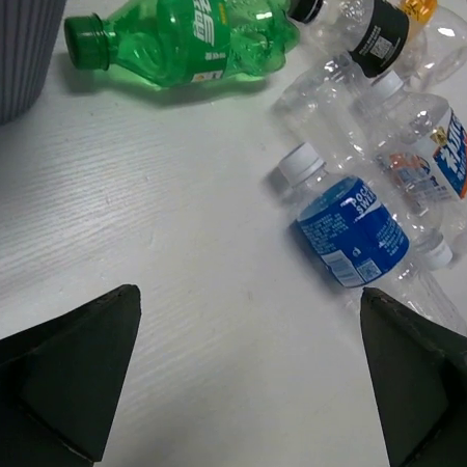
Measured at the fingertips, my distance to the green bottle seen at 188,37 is 188 mm.
